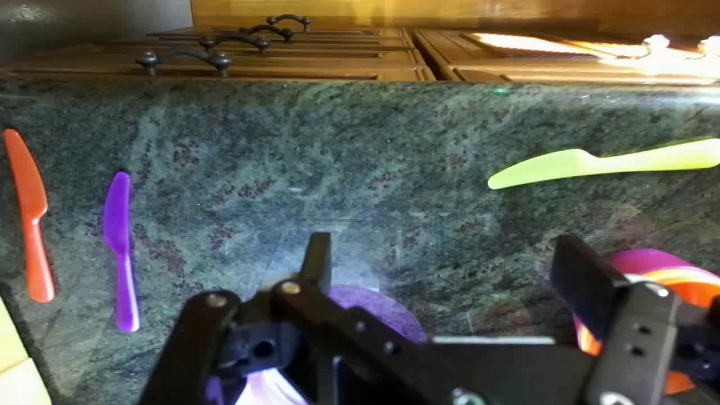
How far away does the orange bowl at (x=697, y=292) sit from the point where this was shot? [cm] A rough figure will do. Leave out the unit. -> 33
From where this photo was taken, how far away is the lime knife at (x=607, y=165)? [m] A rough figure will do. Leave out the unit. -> 0.32
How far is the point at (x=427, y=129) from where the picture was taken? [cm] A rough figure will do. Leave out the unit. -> 31
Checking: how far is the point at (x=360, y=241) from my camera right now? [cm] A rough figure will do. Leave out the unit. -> 36
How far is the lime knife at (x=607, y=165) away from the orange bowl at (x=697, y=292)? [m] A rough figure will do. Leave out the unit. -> 0.13
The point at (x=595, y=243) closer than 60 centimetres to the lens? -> yes
